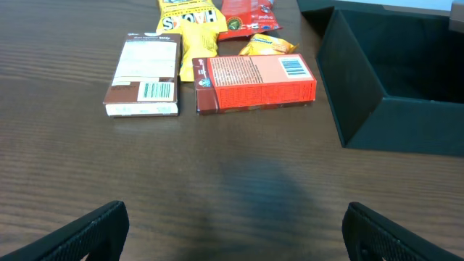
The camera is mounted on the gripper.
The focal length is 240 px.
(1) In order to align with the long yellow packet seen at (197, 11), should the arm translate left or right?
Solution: Going by the photo, left.
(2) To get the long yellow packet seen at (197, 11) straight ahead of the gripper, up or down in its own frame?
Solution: Move up.
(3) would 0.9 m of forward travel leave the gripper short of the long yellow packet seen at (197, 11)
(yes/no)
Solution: no
